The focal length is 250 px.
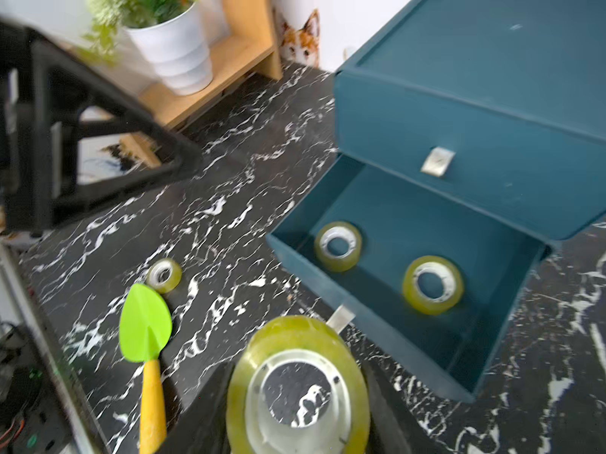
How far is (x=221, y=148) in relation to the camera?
52.6cm

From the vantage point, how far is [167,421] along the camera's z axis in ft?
0.939

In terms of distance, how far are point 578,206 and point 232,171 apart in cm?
45.4

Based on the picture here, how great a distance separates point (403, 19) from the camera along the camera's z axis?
224 mm

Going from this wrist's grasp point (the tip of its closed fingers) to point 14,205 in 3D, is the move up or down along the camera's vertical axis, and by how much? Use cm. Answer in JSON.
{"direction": "up", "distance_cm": 6.1}

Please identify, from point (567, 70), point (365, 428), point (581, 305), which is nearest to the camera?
point (365, 428)

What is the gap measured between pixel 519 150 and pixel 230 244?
0.352 metres

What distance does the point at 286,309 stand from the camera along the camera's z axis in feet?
1.099

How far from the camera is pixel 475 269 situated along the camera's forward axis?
24.6 cm

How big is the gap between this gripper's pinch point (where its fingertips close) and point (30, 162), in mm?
144

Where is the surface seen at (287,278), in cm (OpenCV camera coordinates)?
(-2.2, 6.8, 35.7)

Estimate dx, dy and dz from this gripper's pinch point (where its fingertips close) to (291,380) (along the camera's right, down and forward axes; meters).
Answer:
(-0.012, 0.114, 0.197)

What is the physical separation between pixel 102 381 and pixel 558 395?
0.515 metres

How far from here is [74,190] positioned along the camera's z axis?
124mm

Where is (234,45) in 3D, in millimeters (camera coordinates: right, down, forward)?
(-162, -399, 601)

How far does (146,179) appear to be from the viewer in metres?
0.138

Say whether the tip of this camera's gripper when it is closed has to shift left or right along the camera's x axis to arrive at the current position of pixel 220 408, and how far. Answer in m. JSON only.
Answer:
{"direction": "left", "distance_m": 0.022}

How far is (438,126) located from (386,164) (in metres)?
0.058

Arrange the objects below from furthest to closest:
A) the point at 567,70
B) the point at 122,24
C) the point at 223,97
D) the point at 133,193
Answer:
the point at 223,97
the point at 122,24
the point at 567,70
the point at 133,193

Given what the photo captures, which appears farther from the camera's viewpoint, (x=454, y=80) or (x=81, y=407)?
(x=81, y=407)

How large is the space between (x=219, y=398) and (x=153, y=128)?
134 millimetres

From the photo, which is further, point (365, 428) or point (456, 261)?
point (456, 261)

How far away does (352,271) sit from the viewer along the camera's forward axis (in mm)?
270

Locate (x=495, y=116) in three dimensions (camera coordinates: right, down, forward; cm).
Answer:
(11.3, -6.0, 15.3)

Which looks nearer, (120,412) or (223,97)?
(120,412)

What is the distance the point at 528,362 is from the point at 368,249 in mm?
200

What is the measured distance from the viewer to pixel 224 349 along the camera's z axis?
12.57 inches
